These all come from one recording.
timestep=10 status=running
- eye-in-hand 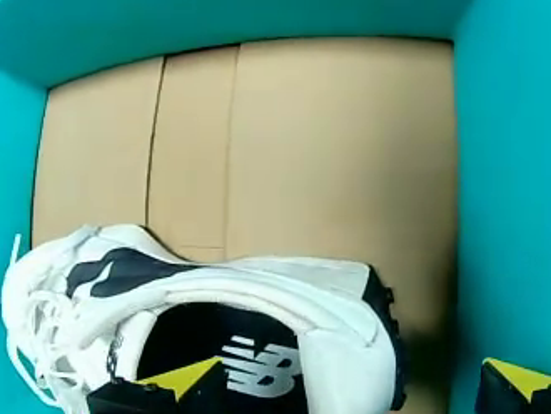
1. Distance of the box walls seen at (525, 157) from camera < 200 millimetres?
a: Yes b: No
a
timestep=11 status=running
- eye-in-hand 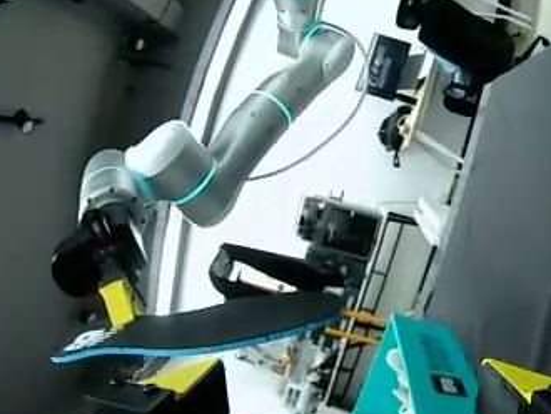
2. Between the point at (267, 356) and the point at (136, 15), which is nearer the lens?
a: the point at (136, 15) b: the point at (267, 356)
a
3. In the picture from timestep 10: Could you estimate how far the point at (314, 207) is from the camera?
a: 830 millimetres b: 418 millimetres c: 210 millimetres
c
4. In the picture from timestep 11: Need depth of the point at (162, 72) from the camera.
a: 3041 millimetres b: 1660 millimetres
a
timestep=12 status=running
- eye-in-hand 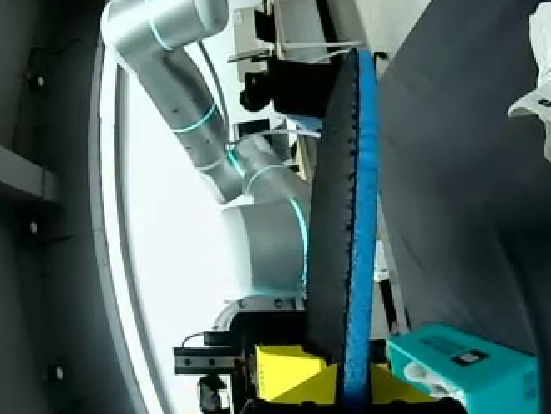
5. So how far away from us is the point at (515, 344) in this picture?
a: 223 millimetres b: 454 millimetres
b
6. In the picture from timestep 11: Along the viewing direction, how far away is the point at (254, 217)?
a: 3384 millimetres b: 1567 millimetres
a
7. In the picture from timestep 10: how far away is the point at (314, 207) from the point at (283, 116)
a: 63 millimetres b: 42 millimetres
a
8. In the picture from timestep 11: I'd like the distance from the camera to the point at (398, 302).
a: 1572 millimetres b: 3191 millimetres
b
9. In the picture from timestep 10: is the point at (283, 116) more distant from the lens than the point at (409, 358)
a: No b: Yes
b
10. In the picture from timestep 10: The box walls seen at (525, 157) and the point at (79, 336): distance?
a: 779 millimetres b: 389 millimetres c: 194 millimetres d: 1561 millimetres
c
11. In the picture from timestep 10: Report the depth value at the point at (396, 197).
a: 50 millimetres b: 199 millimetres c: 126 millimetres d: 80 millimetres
b
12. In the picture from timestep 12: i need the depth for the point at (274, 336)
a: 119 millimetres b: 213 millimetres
b
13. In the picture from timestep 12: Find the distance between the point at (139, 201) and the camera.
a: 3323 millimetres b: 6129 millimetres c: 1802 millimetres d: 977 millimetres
a
